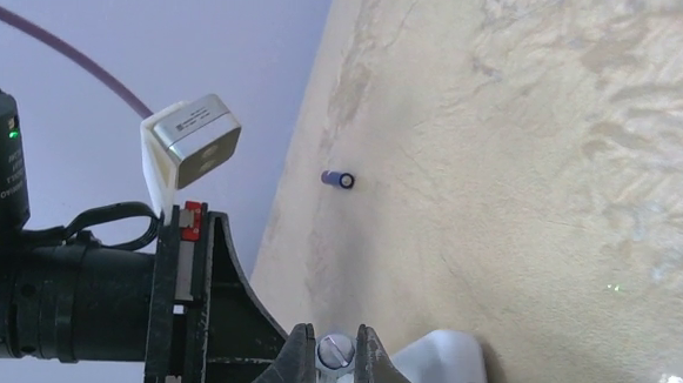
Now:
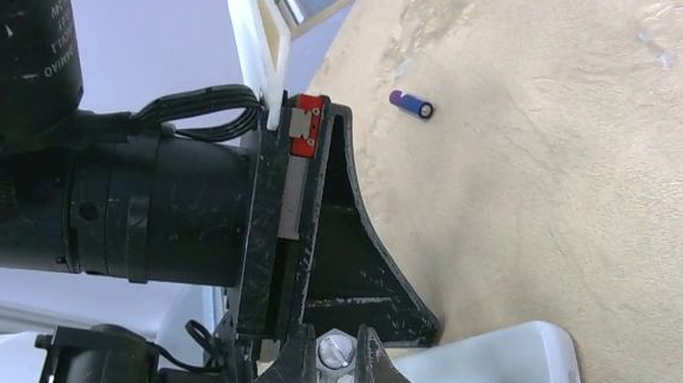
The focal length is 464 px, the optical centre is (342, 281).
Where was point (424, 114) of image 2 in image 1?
[346, 184]
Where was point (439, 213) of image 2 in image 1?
[366, 269]
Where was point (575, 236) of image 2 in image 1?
[460, 255]
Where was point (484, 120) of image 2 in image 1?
[387, 174]
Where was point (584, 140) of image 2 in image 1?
[454, 165]
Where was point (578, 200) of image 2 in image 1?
[458, 220]
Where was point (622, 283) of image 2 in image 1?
[500, 288]
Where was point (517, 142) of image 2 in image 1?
[411, 185]
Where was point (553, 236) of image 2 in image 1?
[445, 261]
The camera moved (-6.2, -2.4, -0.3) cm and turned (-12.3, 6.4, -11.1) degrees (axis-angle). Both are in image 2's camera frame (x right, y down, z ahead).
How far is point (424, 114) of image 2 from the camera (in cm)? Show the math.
In image 1: (346, 184)
Lens distortion: small
Without the rotation = (346, 184) rotated by (12.3, -6.4, 11.1) degrees = (323, 71)
Disparity in x = 323 - 424 = -101 px
Pixels from centre = 323 - 342 = -19 px
Depth = (focal length × move right - pixels from centre × move ahead) / disparity = (464 × (-6.2) - (-19) × (-0.3)) / (-101) = (-2876.8 - 5.7) / (-101) = -2882.5 / (-101) = 28.5 cm
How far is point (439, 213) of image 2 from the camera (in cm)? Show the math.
In image 1: (366, 269)
Lens distortion: small
Without the rotation = (366, 269) rotated by (12.3, -6.4, 11.1) degrees = (326, 168)
Disparity in x = 326 - 439 = -113 px
Pixels from centre = 326 - 342 = -16 px
Depth = (focal length × move right - pixels from centre × move ahead) / disparity = (464 × (-6.2) - (-16) × (-0.3)) / (-113) = (-2876.8 - 4.8) / (-113) = -2881.6 / (-113) = 25.5 cm
